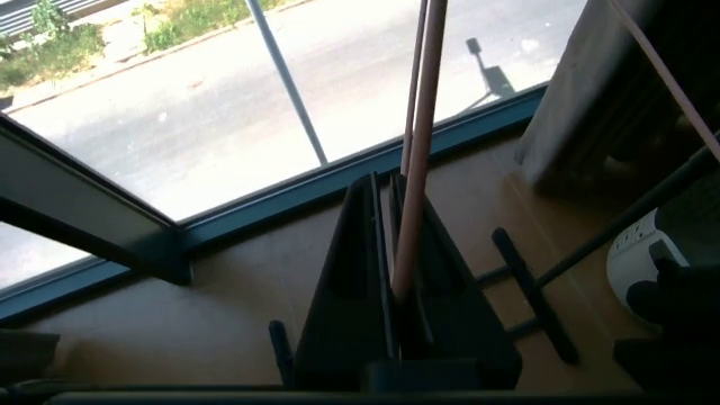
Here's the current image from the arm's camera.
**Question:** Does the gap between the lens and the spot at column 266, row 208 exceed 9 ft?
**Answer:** nope

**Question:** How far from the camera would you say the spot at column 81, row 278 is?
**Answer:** It's roughly 4.1 ft from the lens.

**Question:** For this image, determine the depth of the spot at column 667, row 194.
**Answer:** Close to 1.5 ft.

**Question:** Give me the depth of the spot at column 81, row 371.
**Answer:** The spot at column 81, row 371 sits about 3.8 ft away.

